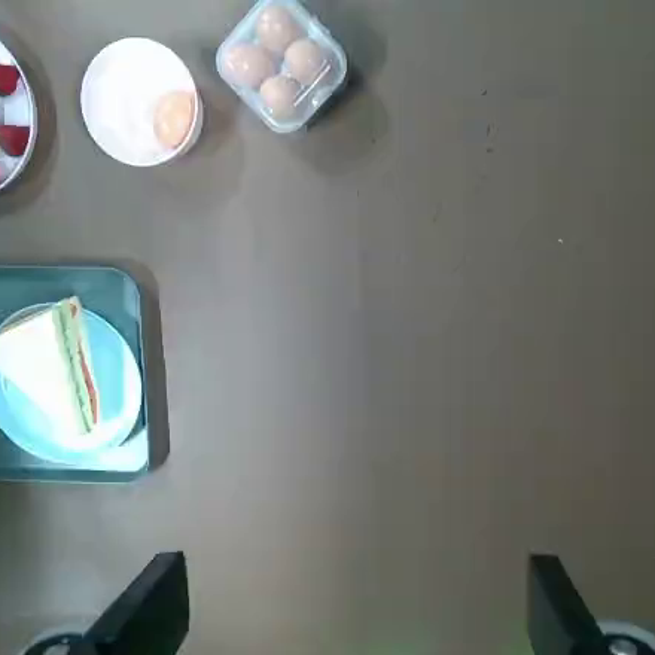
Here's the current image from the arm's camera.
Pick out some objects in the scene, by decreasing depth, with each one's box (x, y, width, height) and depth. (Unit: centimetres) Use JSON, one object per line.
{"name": "egg", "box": [155, 91, 40, 58], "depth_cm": 57.3}
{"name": "white bowl", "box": [80, 37, 124, 130], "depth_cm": 57.1}
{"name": "egg", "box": [259, 74, 42, 47], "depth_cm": 54.3}
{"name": "clear plastic egg carton", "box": [216, 0, 131, 134], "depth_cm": 54.2}
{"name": "white round object", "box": [225, 43, 52, 46], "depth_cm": 53.9}
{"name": "egg", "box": [284, 37, 44, 49], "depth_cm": 53.4}
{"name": "egg", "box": [256, 4, 48, 51], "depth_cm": 53.0}

